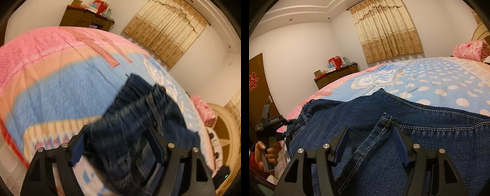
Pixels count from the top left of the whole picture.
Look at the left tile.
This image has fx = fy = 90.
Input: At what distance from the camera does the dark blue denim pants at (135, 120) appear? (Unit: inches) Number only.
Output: 4.8
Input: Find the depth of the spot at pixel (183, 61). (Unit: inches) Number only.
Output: 63.7
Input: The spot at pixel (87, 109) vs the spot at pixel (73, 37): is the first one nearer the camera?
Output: Yes.
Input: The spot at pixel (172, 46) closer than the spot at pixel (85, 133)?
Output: No.
